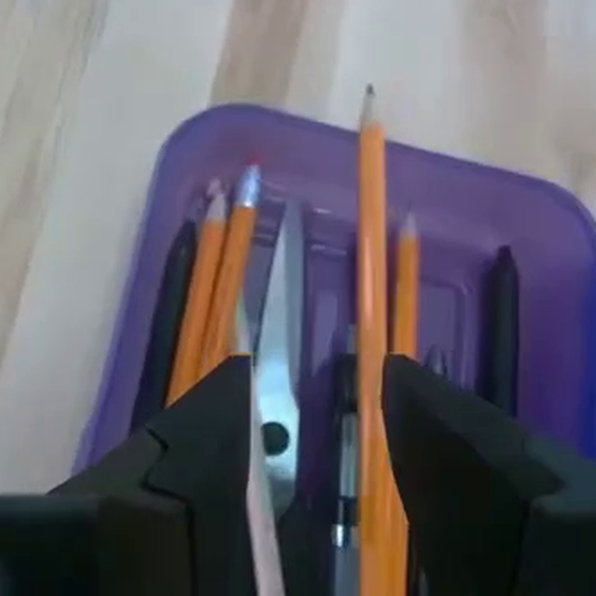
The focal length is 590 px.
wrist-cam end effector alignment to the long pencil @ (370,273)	right by 0.017 m / up by 0.002 m
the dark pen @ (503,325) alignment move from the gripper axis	right by 0.070 m / down by 0.029 m
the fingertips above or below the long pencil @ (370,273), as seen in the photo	below
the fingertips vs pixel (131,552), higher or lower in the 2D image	higher
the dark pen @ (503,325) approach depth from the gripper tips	0.083 m
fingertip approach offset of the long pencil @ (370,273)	0.049 m
